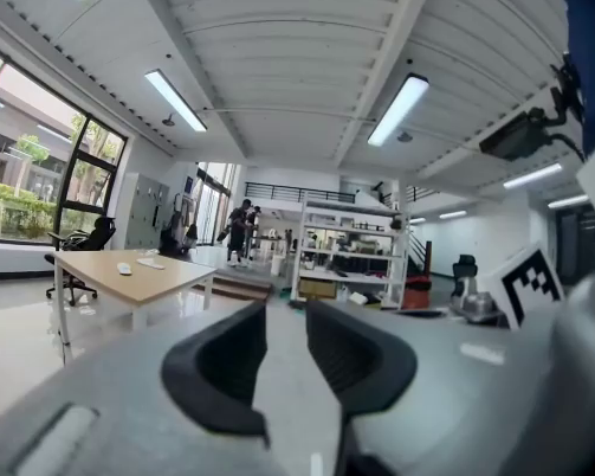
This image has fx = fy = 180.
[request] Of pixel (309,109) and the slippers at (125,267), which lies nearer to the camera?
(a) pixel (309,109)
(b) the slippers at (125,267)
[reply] (b) the slippers at (125,267)
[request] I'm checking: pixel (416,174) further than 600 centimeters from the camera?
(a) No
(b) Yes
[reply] (a) No
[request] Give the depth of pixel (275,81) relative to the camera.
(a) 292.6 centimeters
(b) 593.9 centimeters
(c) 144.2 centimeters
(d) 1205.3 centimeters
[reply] (c) 144.2 centimeters
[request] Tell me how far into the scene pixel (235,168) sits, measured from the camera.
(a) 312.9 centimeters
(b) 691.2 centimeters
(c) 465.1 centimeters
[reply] (c) 465.1 centimeters
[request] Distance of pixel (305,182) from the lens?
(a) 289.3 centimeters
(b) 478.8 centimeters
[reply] (b) 478.8 centimeters
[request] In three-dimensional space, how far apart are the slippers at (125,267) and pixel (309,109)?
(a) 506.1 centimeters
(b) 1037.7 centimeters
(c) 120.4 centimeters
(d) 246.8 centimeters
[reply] (d) 246.8 centimeters
